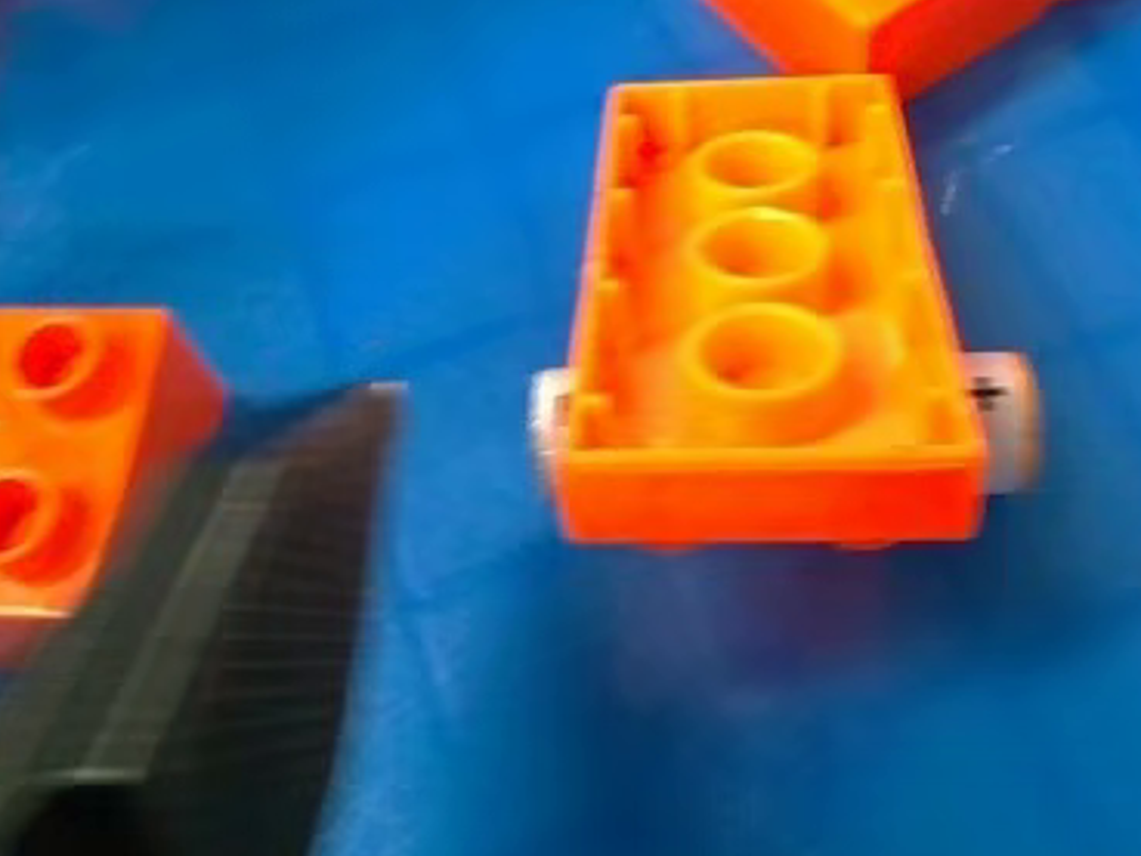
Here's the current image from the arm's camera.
### camera to the upturned orange block seen at (768,304) distance pls
A. 0.05 m
B. 0.15 m
C. 0.11 m
D. 0.08 m
C.

### the upturned orange block seen at (768,304), width
A. 0.03 m
B. 0.01 m
C. 0.02 m
A.

